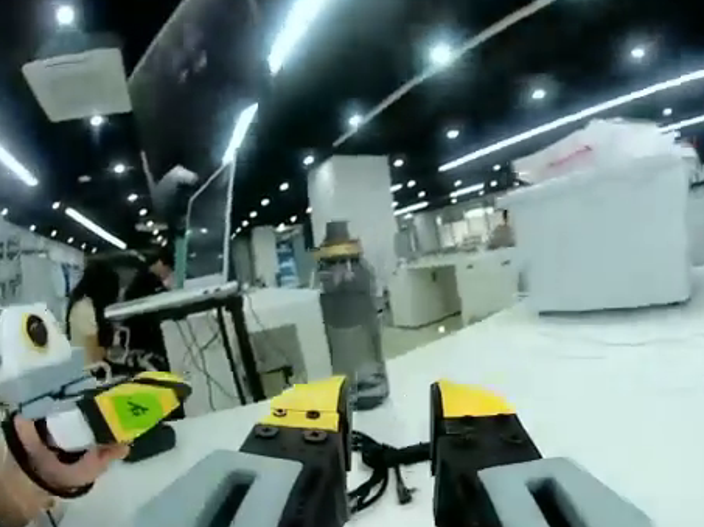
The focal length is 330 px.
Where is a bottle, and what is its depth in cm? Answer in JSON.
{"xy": [348, 316], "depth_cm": 40.2}
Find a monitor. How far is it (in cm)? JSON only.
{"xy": [209, 227], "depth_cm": 64.4}
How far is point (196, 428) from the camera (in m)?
0.325
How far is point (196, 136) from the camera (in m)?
0.673
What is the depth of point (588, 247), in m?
0.561
